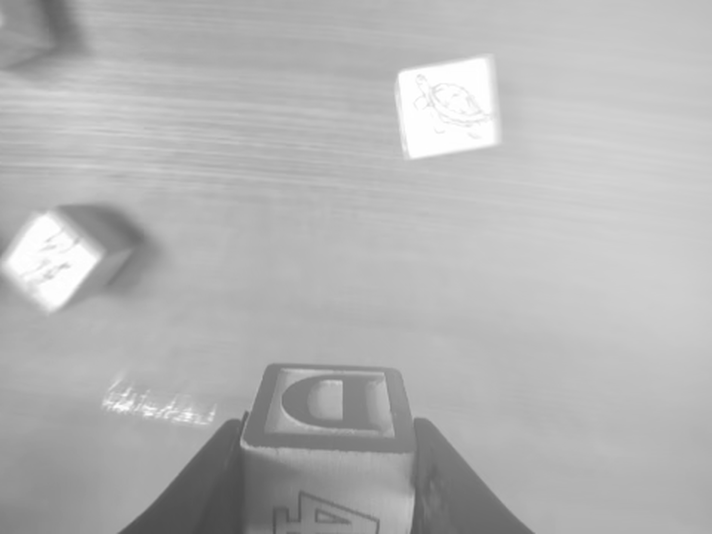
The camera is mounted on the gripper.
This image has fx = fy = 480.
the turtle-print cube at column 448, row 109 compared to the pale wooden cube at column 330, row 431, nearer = pale wooden cube
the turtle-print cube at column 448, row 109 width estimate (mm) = 36
